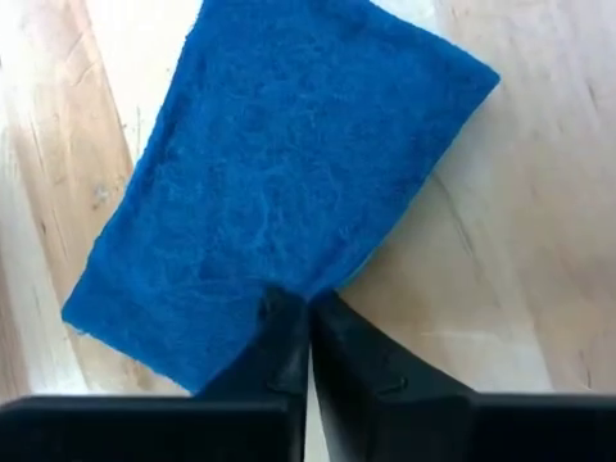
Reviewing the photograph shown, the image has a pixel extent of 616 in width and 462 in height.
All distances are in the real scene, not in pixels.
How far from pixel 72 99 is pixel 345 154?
0.282 ft

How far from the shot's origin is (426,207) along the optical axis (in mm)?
97

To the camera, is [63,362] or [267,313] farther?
[63,362]

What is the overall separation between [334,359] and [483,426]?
1.70 inches

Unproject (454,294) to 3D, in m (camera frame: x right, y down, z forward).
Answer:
(0.033, 0.015, 0.097)

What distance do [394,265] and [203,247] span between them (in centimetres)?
4.6

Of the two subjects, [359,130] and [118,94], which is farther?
[118,94]

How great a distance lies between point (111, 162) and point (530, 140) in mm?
107

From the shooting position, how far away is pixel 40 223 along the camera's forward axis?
124mm

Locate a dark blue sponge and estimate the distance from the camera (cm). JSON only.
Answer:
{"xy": [280, 180], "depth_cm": 9.4}

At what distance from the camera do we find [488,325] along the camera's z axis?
96 mm

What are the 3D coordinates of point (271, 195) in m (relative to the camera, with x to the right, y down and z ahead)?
(-0.009, -0.008, 0.095)

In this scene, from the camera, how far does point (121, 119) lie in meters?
0.114

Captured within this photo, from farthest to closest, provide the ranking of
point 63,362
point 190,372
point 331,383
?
point 63,362 → point 190,372 → point 331,383

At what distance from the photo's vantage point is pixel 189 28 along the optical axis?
0.352 ft

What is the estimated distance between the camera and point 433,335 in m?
0.099

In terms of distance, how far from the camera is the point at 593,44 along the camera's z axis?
88mm

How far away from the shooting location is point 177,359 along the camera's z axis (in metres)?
0.104
